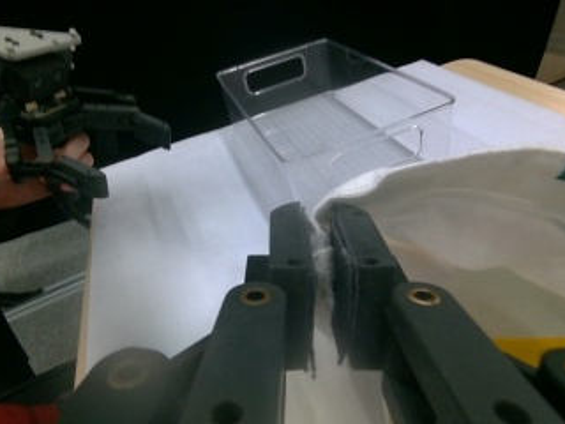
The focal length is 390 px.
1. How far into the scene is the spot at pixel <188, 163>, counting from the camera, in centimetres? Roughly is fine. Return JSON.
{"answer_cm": 47}
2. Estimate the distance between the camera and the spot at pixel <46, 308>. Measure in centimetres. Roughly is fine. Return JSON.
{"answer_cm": 132}
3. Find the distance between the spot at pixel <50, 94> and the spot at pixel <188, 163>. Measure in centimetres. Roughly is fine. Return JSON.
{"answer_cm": 17}
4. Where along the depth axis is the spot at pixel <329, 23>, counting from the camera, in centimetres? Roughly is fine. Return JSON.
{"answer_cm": 90}
